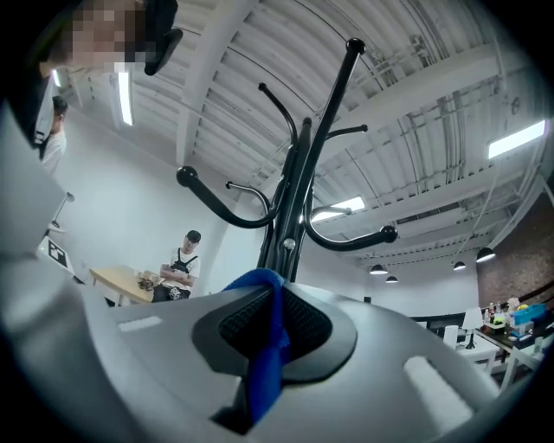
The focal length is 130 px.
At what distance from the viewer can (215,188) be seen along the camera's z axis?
7.757ft

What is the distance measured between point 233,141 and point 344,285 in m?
5.665

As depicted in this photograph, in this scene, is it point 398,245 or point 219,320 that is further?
point 398,245

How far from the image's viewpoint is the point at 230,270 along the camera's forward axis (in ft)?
7.012

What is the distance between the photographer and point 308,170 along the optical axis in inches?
5.81

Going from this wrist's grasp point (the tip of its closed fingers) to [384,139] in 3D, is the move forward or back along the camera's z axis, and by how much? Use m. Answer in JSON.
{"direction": "forward", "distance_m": 1.104}

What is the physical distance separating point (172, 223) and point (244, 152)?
5.509 ft

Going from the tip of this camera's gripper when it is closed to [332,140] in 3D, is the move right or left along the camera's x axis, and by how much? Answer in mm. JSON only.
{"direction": "right", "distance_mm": 581}

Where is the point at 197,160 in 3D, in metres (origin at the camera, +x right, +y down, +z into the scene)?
(-1.599, -1.154, 2.172)

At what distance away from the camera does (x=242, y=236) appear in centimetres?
242.5

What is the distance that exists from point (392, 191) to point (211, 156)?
3.330 m

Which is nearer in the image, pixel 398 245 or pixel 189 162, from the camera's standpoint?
pixel 189 162

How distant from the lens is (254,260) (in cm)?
260.6

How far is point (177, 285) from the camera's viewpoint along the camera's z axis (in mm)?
1135

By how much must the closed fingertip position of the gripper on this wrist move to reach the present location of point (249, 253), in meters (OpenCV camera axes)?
(-0.604, 0.630, 2.462)

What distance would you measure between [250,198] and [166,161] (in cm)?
179.5

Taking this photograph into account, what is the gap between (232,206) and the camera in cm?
252.8

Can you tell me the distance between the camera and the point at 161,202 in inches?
68.03

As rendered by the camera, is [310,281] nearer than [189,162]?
No

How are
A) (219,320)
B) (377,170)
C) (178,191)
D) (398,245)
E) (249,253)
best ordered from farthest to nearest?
(398,245), (249,253), (178,191), (377,170), (219,320)

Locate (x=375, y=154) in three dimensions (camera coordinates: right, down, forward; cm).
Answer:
(130.1, -89.0, 143.6)

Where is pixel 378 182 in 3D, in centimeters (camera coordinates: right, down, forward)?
(164.5, -60.9, 182.5)

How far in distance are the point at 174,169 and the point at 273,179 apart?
1.840 m

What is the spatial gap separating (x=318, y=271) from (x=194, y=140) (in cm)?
444.2

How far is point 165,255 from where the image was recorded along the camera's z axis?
5.421 ft

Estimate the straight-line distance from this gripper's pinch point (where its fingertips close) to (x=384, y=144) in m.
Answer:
2.045

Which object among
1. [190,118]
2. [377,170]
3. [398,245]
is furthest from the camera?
[398,245]
